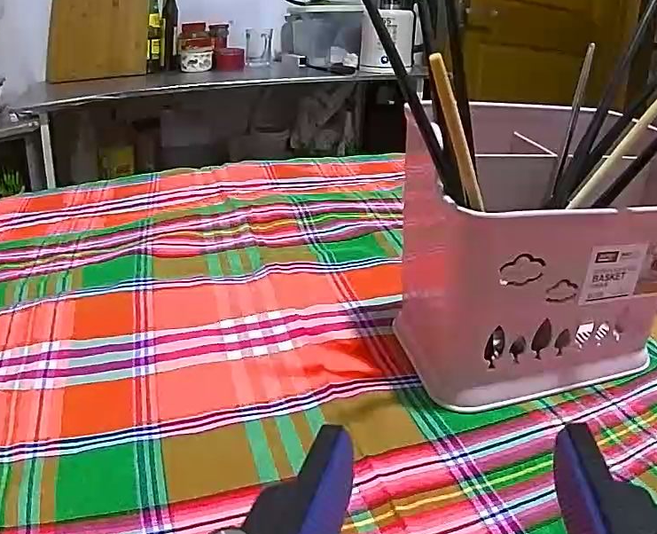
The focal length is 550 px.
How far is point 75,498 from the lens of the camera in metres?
0.21

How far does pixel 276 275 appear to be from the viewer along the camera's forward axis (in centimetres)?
39.0

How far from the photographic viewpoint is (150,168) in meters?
1.56

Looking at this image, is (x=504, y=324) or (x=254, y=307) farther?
(x=254, y=307)

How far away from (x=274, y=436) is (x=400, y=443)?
60 millimetres

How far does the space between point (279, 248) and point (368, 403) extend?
18.3 centimetres

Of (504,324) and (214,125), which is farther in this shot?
(214,125)

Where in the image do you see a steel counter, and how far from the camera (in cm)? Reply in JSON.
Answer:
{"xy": [178, 82], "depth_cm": 127.6}

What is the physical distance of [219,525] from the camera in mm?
205

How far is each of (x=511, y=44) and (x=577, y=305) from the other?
157.1 cm

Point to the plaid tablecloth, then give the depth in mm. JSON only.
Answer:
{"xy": [60, 380], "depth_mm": 284}

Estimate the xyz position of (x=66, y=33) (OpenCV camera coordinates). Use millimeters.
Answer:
(-805, -677, 1378)

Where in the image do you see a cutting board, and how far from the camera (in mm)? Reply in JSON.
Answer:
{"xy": [102, 7], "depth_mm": 1377}

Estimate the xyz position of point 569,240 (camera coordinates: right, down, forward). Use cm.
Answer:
(10.9, -1.3, 23.2)

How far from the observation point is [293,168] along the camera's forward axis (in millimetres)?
650

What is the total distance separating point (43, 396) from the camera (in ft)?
0.89

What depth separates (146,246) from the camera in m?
0.42

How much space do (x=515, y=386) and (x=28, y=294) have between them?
33.5 centimetres

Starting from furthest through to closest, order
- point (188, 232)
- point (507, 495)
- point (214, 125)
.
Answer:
point (214, 125) > point (188, 232) > point (507, 495)

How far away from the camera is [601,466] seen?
0.291 feet

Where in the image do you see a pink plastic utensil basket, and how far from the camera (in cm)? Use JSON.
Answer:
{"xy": [539, 273], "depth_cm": 23.9}
